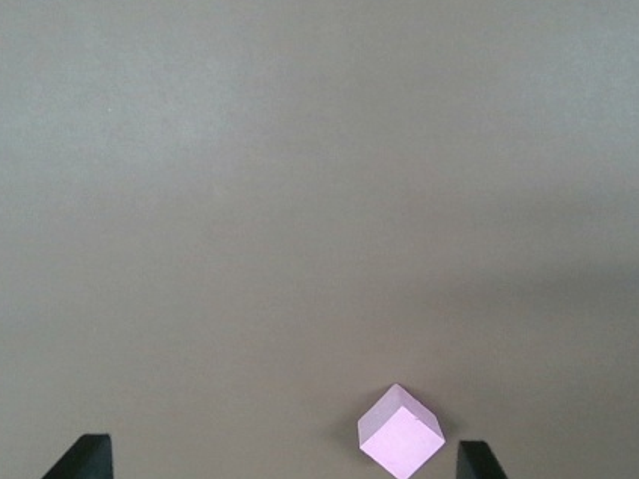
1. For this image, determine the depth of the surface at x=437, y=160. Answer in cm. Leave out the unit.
60.0
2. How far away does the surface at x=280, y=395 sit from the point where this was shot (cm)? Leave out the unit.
64.5
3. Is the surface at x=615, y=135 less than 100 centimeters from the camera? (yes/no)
Yes.
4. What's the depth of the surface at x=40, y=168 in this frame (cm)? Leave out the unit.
61.3
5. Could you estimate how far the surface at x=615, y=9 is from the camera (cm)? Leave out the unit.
57.2
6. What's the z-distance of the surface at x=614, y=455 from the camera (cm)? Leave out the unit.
64.5
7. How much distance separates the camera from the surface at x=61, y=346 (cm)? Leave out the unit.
64.3
